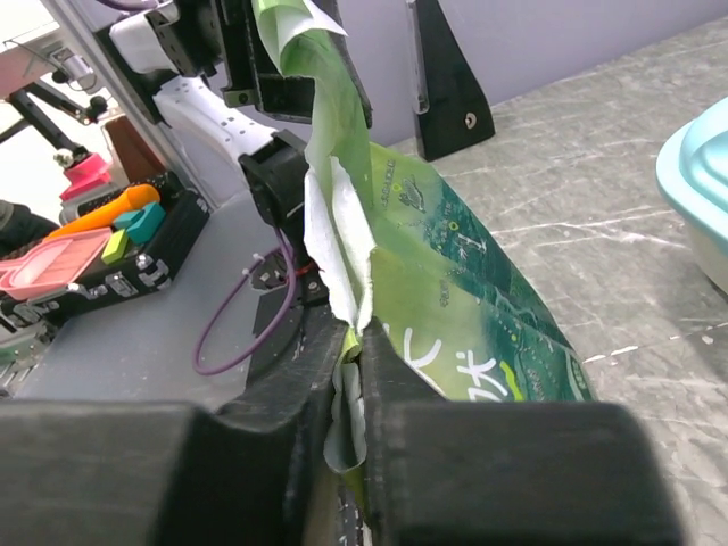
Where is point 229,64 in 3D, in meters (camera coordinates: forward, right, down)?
(0.264, -0.085, -0.123)

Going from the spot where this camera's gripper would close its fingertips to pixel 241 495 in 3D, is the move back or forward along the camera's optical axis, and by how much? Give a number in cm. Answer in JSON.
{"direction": "back", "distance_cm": 10.0}

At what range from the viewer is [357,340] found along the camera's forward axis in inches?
4.96

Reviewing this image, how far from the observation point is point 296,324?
472mm

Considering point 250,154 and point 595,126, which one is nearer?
point 250,154

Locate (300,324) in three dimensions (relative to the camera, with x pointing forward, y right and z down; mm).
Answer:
(473, -75, 57)

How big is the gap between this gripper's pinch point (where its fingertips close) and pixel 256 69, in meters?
0.18

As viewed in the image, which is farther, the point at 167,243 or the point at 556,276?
the point at 167,243

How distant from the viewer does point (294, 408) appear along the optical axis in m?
0.08

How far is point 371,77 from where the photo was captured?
0.72 meters

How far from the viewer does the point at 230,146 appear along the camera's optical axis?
0.50m

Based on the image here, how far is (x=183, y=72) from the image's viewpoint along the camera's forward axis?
382mm

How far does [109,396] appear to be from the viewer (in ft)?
1.66

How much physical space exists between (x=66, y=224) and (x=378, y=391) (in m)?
0.88

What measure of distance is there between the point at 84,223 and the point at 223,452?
848mm

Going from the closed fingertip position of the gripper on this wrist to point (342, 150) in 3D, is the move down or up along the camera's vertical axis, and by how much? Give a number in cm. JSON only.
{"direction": "up", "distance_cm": 6.3}

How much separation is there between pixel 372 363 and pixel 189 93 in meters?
0.55

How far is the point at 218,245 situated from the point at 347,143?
1.879 ft

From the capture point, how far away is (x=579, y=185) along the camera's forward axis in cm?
47.6

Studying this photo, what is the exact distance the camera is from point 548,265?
1.334 ft

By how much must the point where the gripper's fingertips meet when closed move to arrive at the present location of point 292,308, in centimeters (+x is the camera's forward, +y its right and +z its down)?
(34.3, -8.2, 2.4)

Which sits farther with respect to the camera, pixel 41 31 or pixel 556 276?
pixel 41 31

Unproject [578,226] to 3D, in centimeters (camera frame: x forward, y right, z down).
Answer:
(43.0, 19.9, -4.2)

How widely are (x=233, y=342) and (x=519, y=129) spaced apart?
1.539 ft

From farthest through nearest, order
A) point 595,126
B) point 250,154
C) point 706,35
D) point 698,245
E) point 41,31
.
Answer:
point 41,31
point 706,35
point 595,126
point 250,154
point 698,245

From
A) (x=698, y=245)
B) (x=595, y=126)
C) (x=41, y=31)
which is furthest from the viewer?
(x=41, y=31)

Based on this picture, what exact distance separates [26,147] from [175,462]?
6.950 ft
